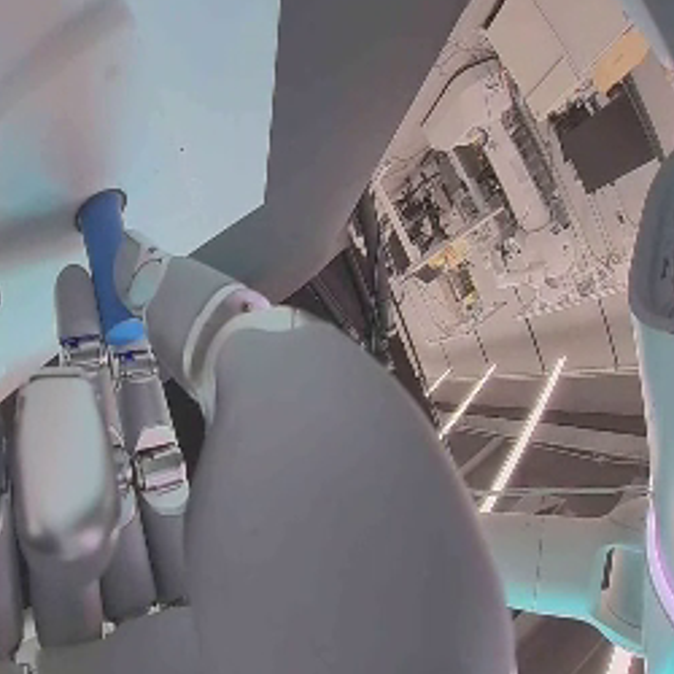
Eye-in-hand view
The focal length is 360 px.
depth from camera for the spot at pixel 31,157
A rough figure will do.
about 0.07 metres

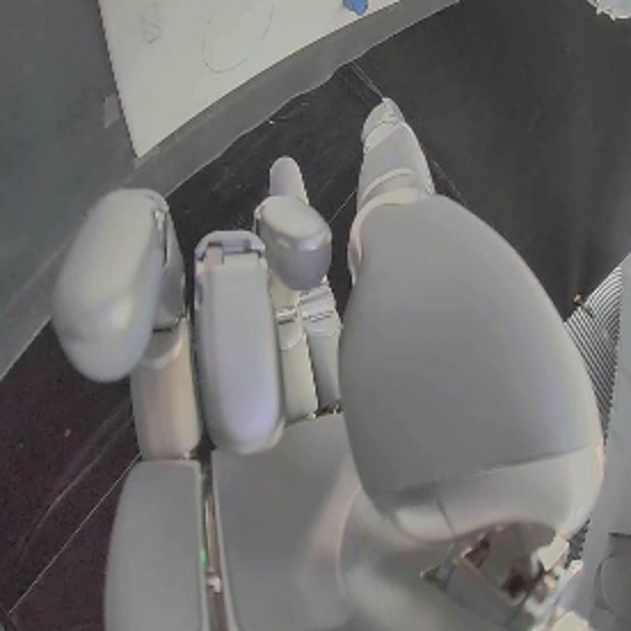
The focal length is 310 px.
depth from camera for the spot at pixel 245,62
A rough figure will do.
about 0.21 metres

